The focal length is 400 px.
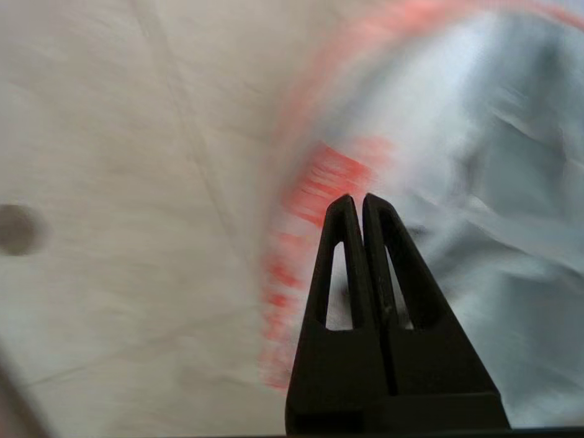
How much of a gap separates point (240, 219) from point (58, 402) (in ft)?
1.095

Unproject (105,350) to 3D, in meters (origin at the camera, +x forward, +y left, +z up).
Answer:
(0.523, 0.231, -0.165)

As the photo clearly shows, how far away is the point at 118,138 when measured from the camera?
0.472 m

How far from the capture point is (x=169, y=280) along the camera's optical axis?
50.8 cm

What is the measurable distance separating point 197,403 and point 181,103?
0.381 metres

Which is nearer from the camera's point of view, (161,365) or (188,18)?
(188,18)

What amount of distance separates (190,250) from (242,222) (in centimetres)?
7.1

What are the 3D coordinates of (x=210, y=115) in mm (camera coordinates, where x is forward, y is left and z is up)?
(471, 90, 117)

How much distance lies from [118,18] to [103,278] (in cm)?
29.1

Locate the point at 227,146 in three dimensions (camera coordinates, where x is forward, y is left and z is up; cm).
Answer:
(47.9, 7.3, 8.4)

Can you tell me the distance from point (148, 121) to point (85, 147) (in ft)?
0.248

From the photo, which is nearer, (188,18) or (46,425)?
(188,18)

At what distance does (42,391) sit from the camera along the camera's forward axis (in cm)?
53.1

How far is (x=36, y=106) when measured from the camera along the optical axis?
1.517 feet

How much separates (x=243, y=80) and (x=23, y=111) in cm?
23.8

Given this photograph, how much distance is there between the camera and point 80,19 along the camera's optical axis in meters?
0.446

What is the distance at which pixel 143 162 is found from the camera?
47.9 cm

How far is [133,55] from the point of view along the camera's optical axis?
0.455 metres

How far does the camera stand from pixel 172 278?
508 mm

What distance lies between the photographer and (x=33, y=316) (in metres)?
0.509
